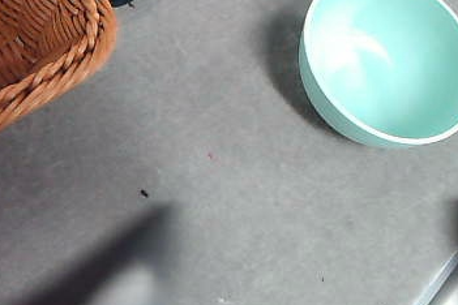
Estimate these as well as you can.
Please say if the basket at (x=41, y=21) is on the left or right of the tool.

Left.

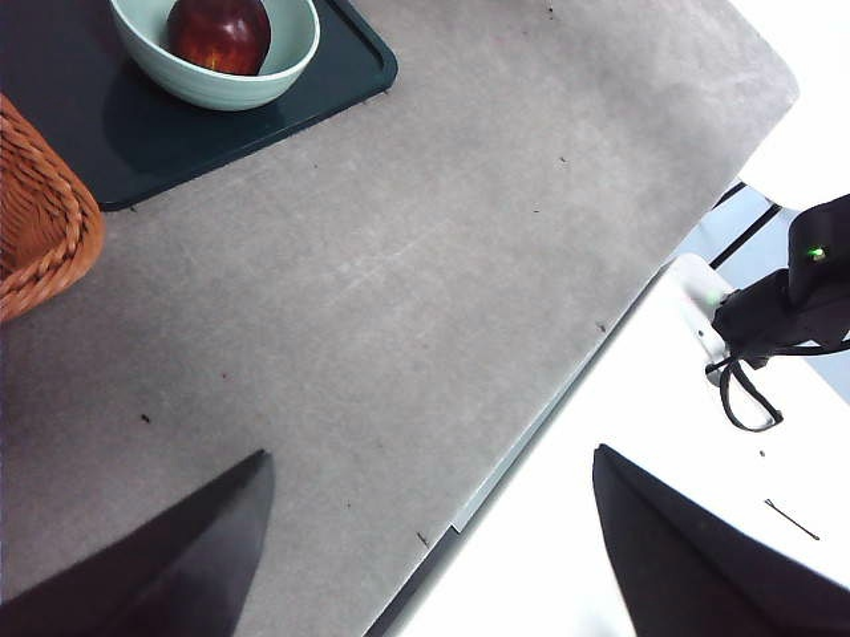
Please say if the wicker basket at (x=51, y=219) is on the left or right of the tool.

Left.

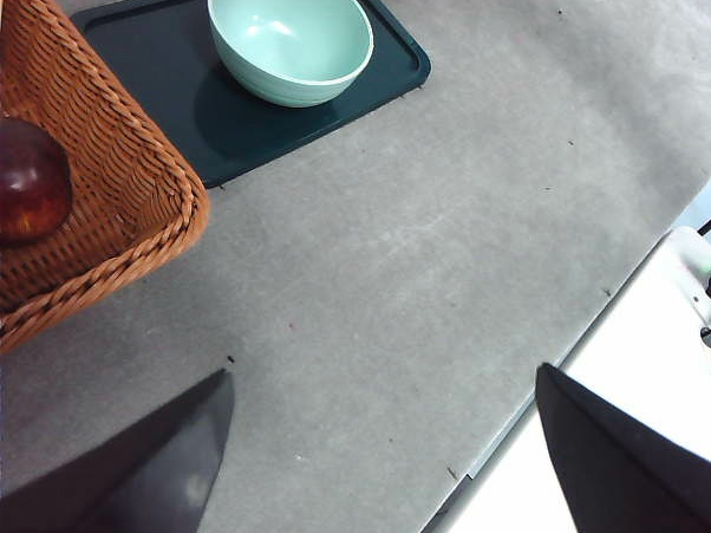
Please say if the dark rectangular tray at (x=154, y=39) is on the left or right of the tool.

Left.

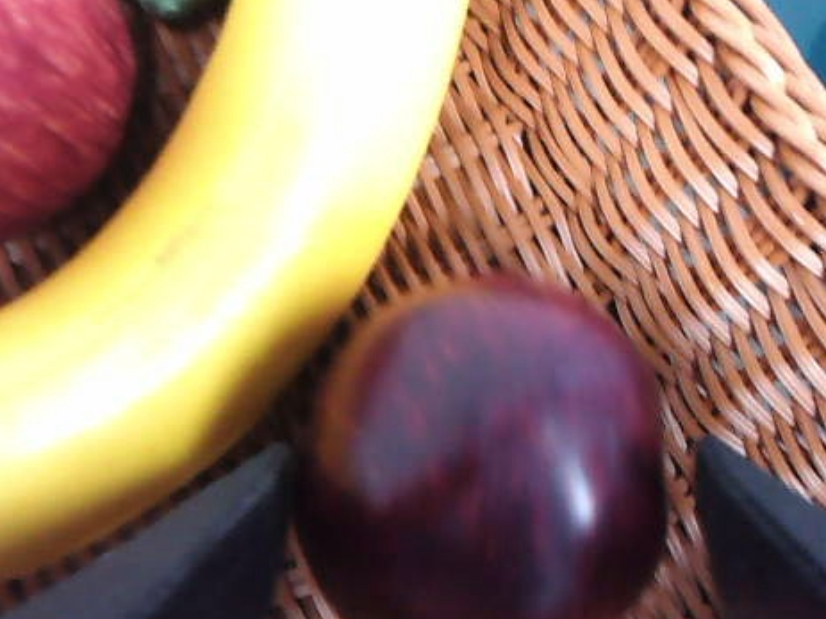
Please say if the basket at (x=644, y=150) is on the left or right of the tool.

Right.

